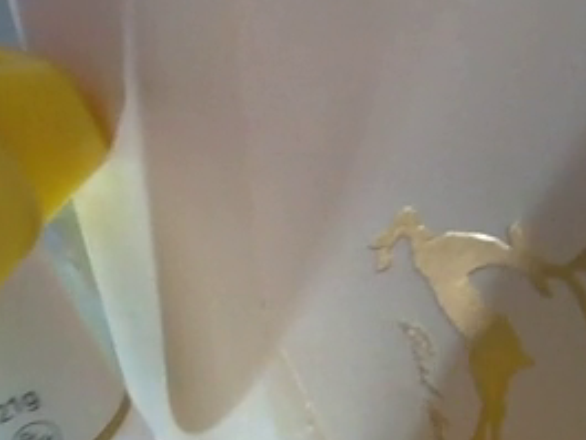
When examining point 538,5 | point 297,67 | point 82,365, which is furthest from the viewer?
point 82,365

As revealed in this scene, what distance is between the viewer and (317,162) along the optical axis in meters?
0.091

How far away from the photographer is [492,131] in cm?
7.3

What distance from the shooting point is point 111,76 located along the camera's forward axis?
12.1 centimetres

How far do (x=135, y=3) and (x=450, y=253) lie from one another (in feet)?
0.181

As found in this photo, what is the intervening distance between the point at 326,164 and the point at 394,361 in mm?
22

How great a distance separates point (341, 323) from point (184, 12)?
4.1 centimetres

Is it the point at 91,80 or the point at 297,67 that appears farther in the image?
the point at 91,80

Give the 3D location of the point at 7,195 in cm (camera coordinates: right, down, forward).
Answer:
(-3.1, -0.3, 9.5)

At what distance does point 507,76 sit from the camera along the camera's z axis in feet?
0.231

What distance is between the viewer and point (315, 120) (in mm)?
90

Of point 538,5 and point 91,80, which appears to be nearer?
point 538,5

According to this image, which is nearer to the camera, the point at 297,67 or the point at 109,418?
the point at 297,67

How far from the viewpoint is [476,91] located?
7.3 cm

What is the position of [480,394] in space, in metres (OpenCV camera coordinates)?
(0.018, 0.017, 0.082)

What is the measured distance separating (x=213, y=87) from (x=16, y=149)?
33 millimetres

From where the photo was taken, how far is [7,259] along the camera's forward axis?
0.313ft

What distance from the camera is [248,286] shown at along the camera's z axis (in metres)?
0.107

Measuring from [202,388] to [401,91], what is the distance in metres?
0.061

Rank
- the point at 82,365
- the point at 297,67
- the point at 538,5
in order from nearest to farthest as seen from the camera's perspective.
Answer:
the point at 538,5
the point at 297,67
the point at 82,365

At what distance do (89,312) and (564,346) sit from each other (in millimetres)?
95

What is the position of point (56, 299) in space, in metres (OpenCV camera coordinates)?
(-0.031, 0.010, 0.115)

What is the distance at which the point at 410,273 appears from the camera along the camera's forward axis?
8.5 centimetres
